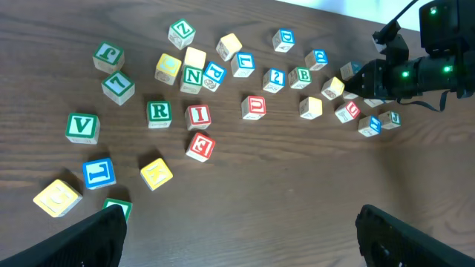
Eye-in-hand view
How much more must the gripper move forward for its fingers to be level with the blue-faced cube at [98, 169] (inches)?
~6.5 in.
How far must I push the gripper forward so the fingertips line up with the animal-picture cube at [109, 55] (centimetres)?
~26.7 cm.
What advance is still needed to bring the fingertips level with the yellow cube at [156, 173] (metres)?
~0.182 m.
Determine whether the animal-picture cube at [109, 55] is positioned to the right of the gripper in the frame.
Nope.
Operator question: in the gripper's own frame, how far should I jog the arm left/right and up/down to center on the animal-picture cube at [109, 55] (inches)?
Left 6.9 in, up 0.9 in.
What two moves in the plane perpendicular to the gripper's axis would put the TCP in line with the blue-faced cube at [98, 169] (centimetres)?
Left 16.6 cm, down 9.1 cm.
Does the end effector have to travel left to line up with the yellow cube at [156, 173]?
Yep.
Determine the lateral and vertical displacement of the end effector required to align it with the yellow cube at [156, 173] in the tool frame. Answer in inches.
Left 4.2 in, down 4.3 in.
